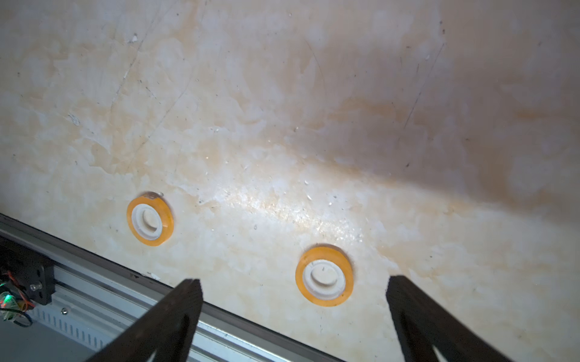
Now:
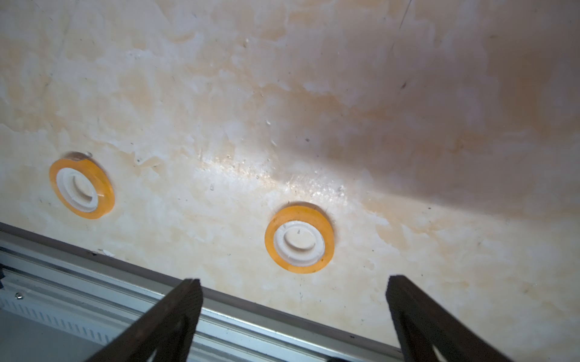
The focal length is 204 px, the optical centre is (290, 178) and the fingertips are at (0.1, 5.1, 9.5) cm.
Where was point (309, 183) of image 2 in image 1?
[334, 230]
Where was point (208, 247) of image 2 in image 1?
[244, 277]
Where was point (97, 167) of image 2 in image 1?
[165, 204]
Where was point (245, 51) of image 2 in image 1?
[294, 134]
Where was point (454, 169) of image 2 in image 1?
[448, 227]
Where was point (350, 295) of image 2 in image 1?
[365, 330]
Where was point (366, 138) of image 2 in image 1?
[380, 199]
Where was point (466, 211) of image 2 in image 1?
[460, 262]
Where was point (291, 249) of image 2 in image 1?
[316, 284]
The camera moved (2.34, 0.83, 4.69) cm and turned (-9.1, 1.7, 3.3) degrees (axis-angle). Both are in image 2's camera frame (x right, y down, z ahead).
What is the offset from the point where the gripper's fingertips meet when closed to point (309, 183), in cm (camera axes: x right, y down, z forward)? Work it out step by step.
In image 1: (334, 230)
Lens distortion: small
Corrected for the turn = (334, 230) rotated by (9.1, -1.7, -3.3) degrees = (329, 194)
Shift in x = 329 - 309 = 20 px
Pixels from centre = 329 - 290 = 39 px
Depth = (focal length × move right - pixels from centre × move ahead) / shift = (204 × 2.34 - 39 × 4.69) / 20 = (477.36 - 182.91) / 20 = 294.45 / 20 = 14.7 cm
Right of the camera = (x - centre x) × depth / focal length = (309 - 290) × 14.7 / 204 = 1.4 cm
Down from the camera = (y - centre y) × depth / focal length = (183 - 178) × 14.7 / 204 = 0.4 cm
Offset = (right, down, depth) - fingertips = (1.4, 0.4, 14.7) - (0.1, 5.1, 9.5) = (1.3, -4.7, 5.2) cm
Between the fingers? no
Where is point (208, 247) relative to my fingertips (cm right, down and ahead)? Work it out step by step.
In image 1: (244, 277)
Lens distortion: small
Corrected for the turn = (244, 277) rotated by (9.1, -1.7, -3.3) degrees = (245, 242)
Shift in x = 245 - 208 = 37 px
Pixels from centre = 245 - 290 = -45 px
Depth = (focal length × move right - pixels from centre × move ahead) / shift = (204 × 2.34 - (-45) × 4.69) / 37 = (477.36 - (-211.05)) / 37 = 688.41 / 37 = 18.6 cm
Right of the camera ≈ -7.5 cm
Down from the camera ≈ 5.9 cm
Offset = (right, down, depth) - fingertips = (-7.5, 5.9, 18.6) - (0.1, 5.1, 9.5) = (-7.6, 0.8, 9.1) cm
Between the fingers? no
